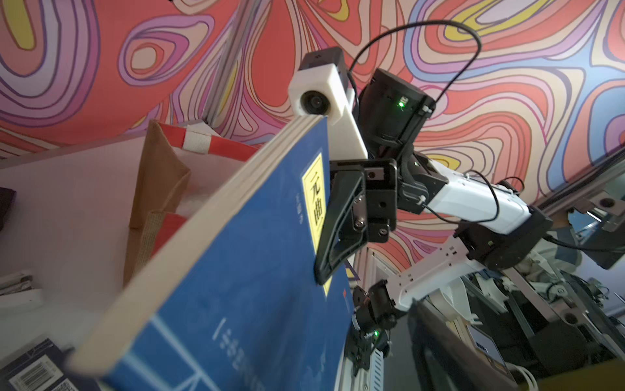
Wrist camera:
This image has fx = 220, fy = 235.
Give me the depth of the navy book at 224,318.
0.063 m

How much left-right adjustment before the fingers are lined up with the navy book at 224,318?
left 0.026 m

